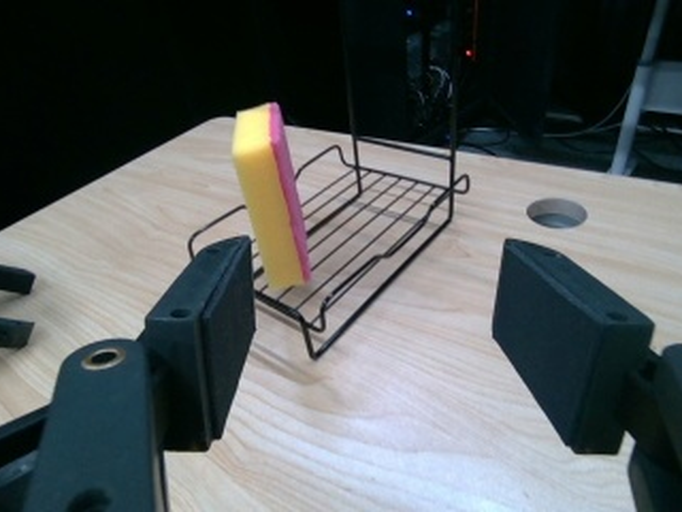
**Let me know whether the point at [246, 457] is farther from the camera than 12 cm.**
Yes.

**Camera-to-point at [169, 56] range (cm)?**
109.8 cm.

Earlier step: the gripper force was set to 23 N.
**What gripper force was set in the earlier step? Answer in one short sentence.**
The gripper force was set to 23 N.

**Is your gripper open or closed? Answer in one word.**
Open

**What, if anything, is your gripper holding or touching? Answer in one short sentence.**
The gripper isn't holding anything.

**I want to know how far the rack at [371, 227] is from the camera. (in cm)**
43.9 cm.

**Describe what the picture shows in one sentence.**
A yellow-and-pink sponge stands upright at a black wire rack on a light wooden table, with dark gripper fingers in the foreground.

